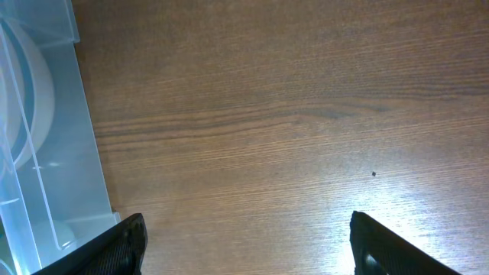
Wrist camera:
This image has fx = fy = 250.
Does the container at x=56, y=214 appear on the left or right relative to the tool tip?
Left

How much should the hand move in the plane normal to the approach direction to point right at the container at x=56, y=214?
23.0 centimeters left, 14.2 centimeters down

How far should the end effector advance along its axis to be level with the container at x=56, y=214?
16.3 centimeters

